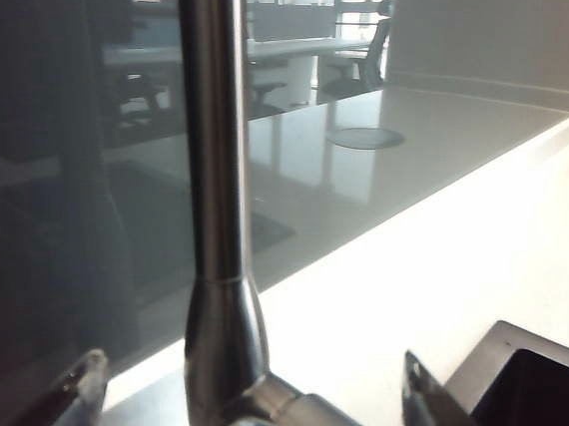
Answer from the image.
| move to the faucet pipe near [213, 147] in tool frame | left: 0.9 in; up: 0.4 in; forward: 3.7 in |
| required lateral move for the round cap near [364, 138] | right |
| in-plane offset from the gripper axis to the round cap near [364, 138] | right: 2.7 in; down: 3.1 in |
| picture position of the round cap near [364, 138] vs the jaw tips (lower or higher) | higher |
